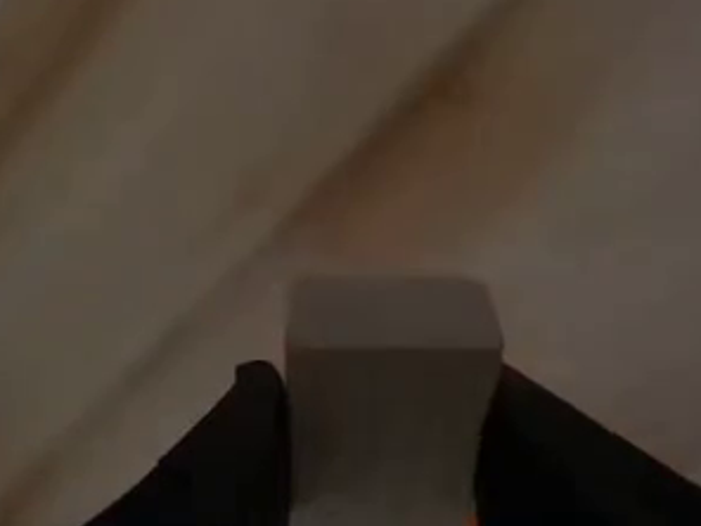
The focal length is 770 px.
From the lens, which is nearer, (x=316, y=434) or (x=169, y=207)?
(x=316, y=434)

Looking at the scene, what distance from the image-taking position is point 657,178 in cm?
20.3

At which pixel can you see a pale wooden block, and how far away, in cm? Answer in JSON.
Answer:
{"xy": [396, 342], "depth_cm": 8.7}

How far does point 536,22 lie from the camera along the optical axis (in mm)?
191

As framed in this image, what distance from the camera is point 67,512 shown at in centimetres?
23.2

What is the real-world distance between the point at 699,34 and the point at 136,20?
0.460ft

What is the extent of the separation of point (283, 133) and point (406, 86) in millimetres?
34

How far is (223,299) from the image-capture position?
0.695ft

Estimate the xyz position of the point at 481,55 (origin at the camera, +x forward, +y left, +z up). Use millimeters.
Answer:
(193, -33, 52)

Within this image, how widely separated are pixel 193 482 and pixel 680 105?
173 millimetres

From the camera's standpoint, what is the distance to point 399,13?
190 millimetres

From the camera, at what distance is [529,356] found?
0.715ft

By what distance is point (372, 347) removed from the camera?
0.086m

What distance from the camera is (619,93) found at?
7.74 inches

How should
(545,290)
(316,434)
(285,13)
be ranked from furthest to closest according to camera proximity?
(545,290), (285,13), (316,434)

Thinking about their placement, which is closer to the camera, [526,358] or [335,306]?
[335,306]

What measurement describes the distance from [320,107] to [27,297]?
9.8 centimetres

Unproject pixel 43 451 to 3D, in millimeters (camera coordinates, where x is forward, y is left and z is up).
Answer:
(225, 92, -56)
